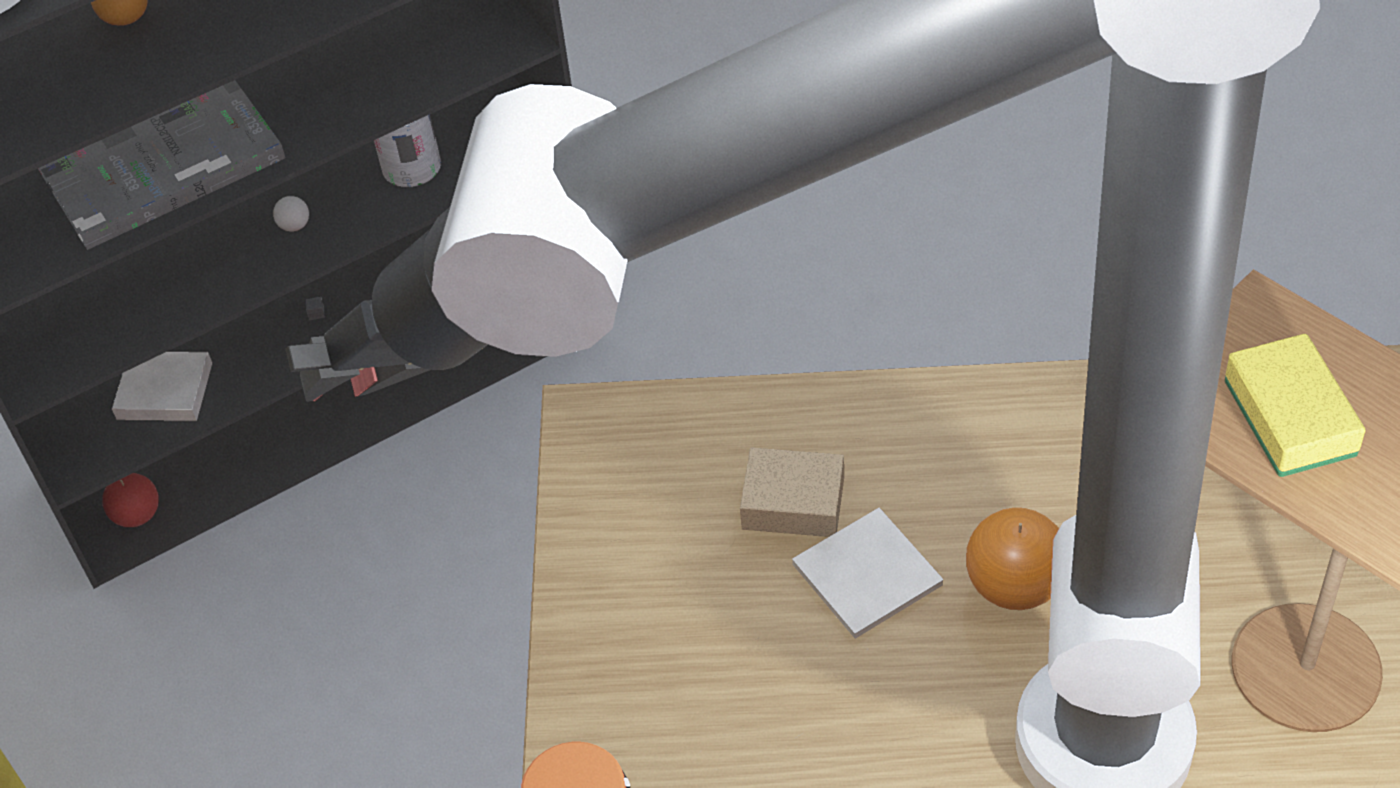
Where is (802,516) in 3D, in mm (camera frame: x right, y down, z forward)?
(83, 99, 1717)

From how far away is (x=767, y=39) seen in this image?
1078 mm

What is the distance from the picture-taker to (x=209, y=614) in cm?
268.6

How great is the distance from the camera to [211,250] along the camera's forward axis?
260.1cm

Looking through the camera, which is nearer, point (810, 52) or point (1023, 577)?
point (810, 52)

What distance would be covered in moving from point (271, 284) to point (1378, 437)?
1.508 meters

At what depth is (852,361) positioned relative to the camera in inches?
113.01

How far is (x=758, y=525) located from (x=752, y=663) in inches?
4.95

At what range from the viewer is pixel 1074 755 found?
155.8 centimetres

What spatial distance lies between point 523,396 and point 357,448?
0.232 metres

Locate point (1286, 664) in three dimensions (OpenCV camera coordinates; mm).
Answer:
(448, 207, 1624)

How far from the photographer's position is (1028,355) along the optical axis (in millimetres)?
2856

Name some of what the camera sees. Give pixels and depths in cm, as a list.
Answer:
- tile (867, 572): 170.2 cm
- sponge (1294, 405): 139.6 cm

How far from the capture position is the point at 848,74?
3.392ft

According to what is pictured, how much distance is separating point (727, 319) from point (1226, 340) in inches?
58.93

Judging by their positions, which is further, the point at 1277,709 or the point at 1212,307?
the point at 1277,709

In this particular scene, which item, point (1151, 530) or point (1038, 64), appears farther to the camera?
point (1151, 530)

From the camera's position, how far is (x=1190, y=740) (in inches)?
61.41
